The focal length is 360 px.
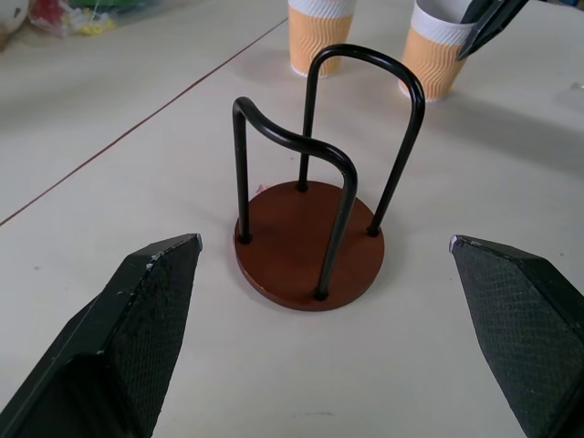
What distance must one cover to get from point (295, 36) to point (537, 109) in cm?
25.9

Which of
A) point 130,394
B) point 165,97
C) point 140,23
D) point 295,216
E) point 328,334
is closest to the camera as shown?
point 130,394

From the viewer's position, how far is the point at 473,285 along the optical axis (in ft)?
0.30

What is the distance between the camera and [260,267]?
0.719ft

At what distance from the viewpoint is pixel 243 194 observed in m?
0.20

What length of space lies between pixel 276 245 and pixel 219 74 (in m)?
0.21

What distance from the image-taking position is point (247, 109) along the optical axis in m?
0.14

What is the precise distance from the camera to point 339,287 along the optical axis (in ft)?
0.71

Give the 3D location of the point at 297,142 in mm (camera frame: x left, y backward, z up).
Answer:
(-2, -131, 28)

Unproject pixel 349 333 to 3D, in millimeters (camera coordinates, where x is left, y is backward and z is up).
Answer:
(-34, -208, -66)

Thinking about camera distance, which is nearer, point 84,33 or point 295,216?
point 295,216

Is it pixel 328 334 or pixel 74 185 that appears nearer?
pixel 328 334

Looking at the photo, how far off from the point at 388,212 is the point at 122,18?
0.37 m

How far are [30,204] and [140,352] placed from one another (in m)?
0.24

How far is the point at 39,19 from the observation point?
14.08 inches

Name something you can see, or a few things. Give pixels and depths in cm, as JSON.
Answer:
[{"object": "cup holder", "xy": [310, 214], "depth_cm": 24.7}]

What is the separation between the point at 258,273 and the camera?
0.22 meters

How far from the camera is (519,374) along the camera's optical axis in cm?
7.3
